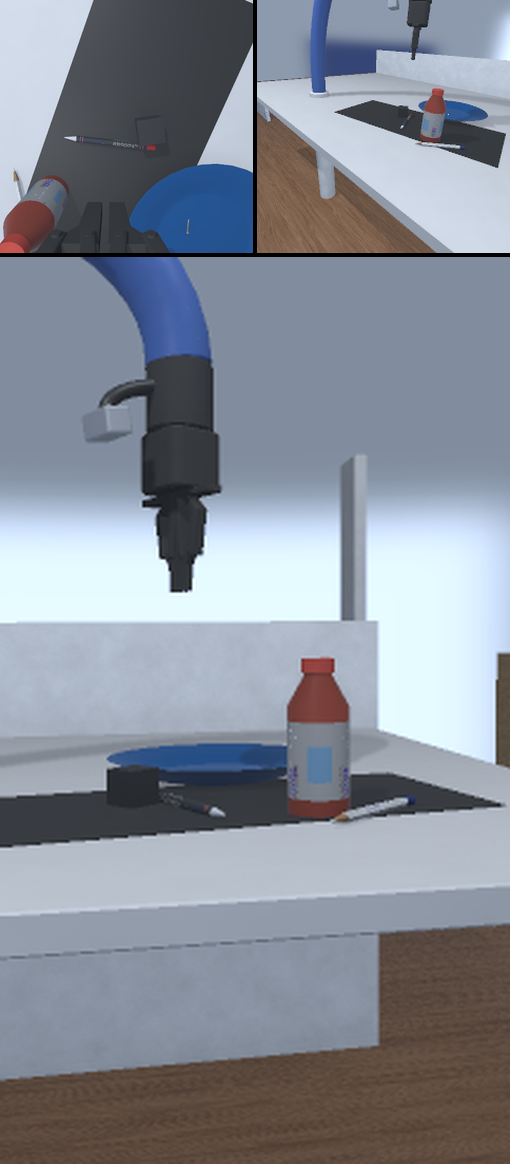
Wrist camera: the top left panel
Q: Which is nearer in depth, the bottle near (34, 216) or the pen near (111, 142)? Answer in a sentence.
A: Checking the bottle near (34, 216) against the pen near (111, 142), the one with less depth is the bottle.
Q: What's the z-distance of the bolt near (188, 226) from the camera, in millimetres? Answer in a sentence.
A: From the lens, the bolt near (188, 226) is about 360 mm away.
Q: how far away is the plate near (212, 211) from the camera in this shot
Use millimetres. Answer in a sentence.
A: In this image, the depth of the plate near (212, 211) is roughly 362 mm.
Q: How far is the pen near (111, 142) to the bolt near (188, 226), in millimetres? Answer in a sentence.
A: The bolt near (188, 226) lies at a distance from the pen near (111, 142) of about 186 mm.
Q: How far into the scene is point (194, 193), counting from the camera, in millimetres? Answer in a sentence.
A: Point (194, 193) has a depth from the camera of 355 mm.
